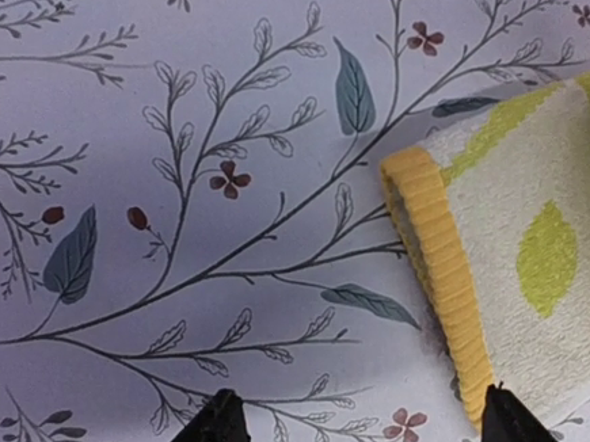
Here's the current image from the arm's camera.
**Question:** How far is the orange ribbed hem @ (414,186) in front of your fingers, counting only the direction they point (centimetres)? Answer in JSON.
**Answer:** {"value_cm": 5.9}

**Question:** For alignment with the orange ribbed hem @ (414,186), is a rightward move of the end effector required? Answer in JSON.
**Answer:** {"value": true}

